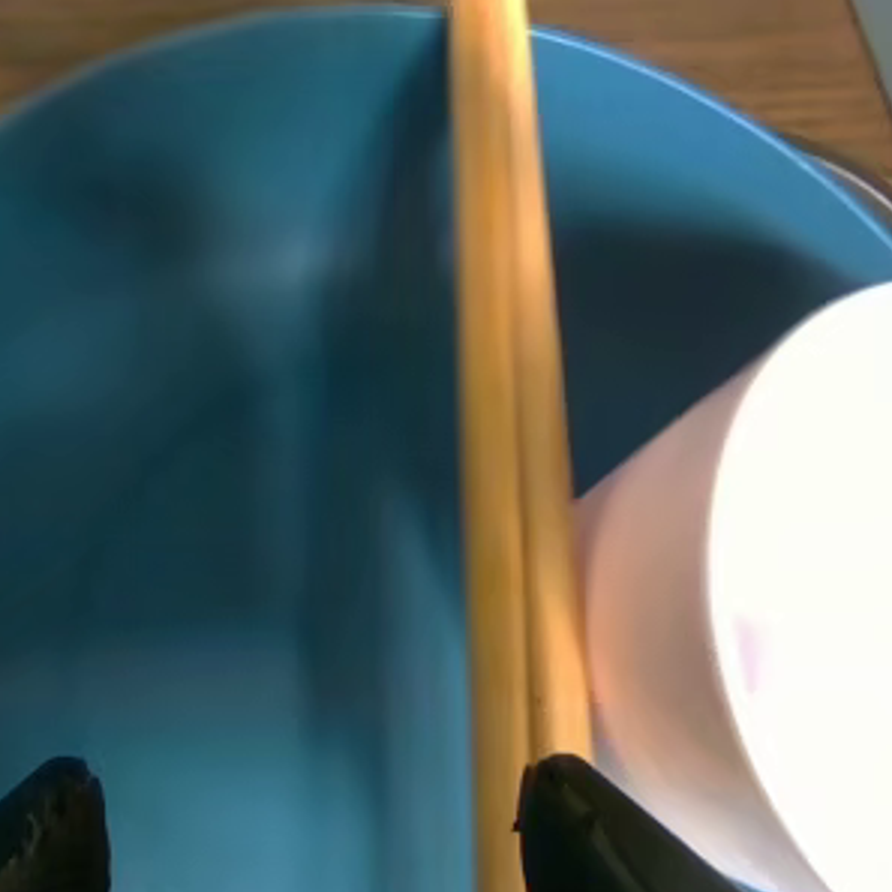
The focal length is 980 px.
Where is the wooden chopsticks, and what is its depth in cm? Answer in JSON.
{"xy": [494, 373], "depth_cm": 13.0}
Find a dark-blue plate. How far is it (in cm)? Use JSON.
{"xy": [88, 524], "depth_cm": 16.8}
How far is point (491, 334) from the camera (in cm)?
13.2
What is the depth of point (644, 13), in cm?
22.9
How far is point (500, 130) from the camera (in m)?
0.137
